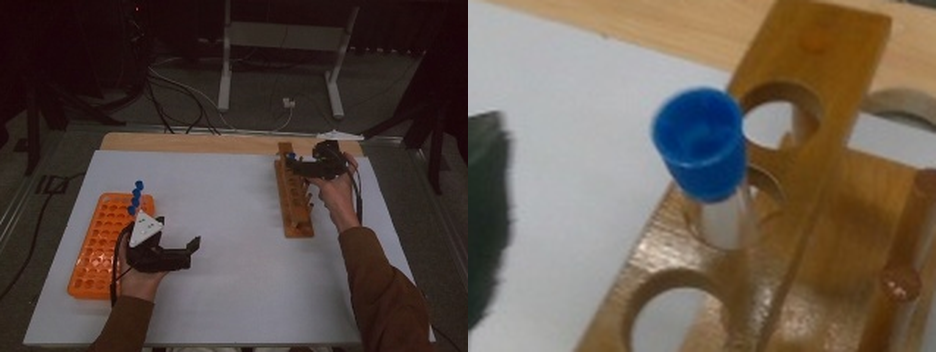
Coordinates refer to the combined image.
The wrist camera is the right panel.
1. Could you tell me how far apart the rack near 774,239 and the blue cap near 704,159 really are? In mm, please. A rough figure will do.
42 mm
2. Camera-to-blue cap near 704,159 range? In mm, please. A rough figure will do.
101 mm
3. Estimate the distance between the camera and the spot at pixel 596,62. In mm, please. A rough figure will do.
297 mm
